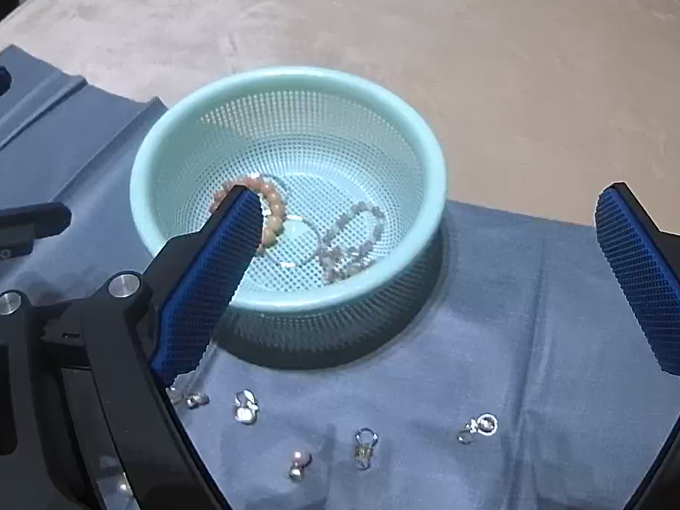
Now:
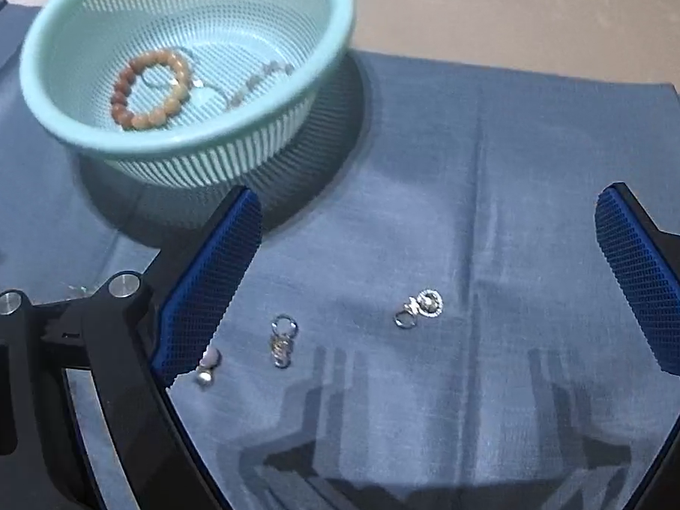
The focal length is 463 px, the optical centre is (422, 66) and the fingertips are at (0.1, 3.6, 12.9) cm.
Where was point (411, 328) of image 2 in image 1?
[470, 443]
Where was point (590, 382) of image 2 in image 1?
[607, 492]
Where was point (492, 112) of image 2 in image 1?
[553, 265]
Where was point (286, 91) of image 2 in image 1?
[391, 266]
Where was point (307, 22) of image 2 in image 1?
[395, 166]
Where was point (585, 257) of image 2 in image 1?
[616, 393]
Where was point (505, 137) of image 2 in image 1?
[562, 288]
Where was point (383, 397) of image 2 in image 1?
[443, 495]
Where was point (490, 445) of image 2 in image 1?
out of view
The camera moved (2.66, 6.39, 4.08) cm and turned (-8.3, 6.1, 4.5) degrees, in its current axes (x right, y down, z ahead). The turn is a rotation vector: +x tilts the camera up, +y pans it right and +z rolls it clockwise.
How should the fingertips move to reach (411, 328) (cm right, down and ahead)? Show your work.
In image 1: (470, 443)
Lens distortion: too large to triangulate
Depth by eye ~ 19.4 cm
Right of the camera ~ -0.6 cm
Down from the camera ~ 12.4 cm
From the fingertips = (right, down, depth) - fingertips = (-0.6, 12.4, 19.4) - (0.1, 3.6, 12.9) = (-0.7, 8.8, 6.5) cm
Between the fingers? no
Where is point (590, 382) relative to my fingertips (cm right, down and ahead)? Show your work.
In image 1: (607, 492)
Lens distortion: too large to triangulate
Depth by eye ~ 17.1 cm
Right of the camera ~ 7.9 cm
Down from the camera ~ 15.0 cm
From the fingertips = (right, down, depth) - fingertips = (7.9, 15.0, 17.1) - (0.1, 3.6, 12.9) = (7.8, 11.4, 4.2) cm
Between the fingers? no
